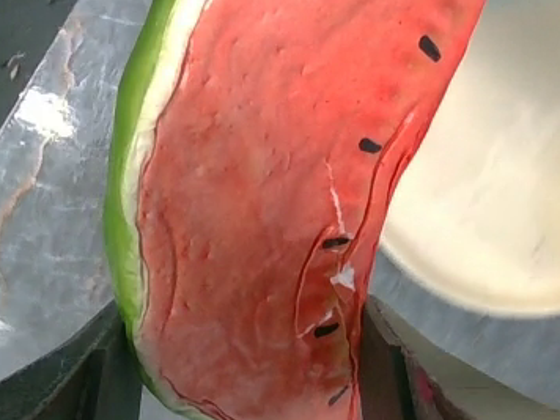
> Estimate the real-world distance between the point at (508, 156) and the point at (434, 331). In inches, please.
3.5
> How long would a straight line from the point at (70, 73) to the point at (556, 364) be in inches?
10.4
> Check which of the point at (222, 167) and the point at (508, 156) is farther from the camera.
point at (508, 156)
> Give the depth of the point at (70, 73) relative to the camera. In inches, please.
8.7
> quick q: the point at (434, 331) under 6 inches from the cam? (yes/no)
no
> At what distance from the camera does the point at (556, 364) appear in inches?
12.2
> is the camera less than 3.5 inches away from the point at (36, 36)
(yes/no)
no
